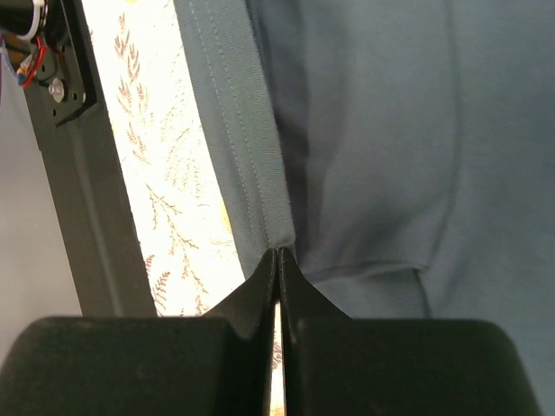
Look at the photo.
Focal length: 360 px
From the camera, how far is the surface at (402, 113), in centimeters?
approx. 14.2 centimeters

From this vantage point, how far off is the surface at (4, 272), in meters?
approx. 0.462 meters

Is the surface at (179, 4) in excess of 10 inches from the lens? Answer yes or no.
no

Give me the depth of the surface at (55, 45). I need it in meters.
approx. 0.295 meters

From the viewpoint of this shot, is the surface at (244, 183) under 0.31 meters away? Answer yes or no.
yes

